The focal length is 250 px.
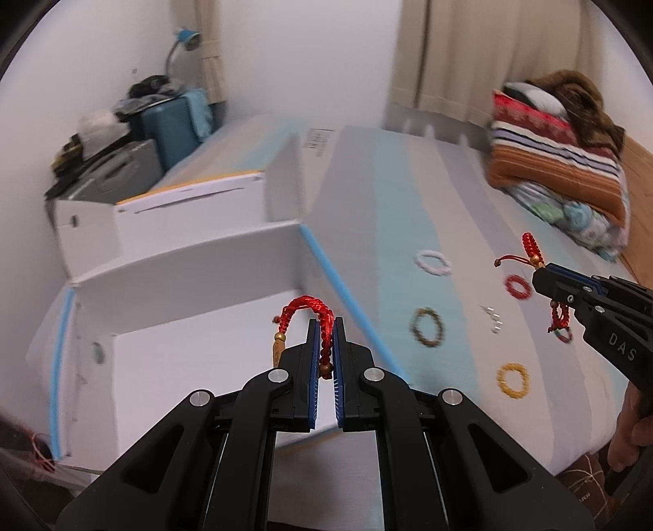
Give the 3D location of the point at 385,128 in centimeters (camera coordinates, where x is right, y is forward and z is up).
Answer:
(31.3, 111.9, 71.8)

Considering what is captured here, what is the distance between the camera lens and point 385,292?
402mm

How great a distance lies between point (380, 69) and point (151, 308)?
1.30 meters

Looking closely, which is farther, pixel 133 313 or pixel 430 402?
pixel 133 313

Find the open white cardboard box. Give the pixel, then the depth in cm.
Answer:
(196,347), 30.0 cm

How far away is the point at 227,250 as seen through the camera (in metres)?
0.30

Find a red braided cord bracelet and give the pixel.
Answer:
(304, 303)

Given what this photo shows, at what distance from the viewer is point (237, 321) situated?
33.8 centimetres

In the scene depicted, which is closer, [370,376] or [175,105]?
[370,376]

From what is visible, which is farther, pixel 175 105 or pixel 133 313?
pixel 175 105

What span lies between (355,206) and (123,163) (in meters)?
0.82

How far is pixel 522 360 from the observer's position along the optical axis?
298mm

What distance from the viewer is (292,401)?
6.8 cm

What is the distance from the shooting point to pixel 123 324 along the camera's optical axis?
28.5cm

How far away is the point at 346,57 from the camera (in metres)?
0.89

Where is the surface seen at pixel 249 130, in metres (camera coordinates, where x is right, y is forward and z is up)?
(-0.349, 0.999, 0.640)

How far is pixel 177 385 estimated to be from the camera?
25.6 cm

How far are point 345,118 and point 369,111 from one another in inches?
5.16

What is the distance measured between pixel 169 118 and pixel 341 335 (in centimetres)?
112.6

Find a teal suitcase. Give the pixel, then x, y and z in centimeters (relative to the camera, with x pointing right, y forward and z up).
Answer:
[172,123], at (-64.0, 77.5, 61.0)
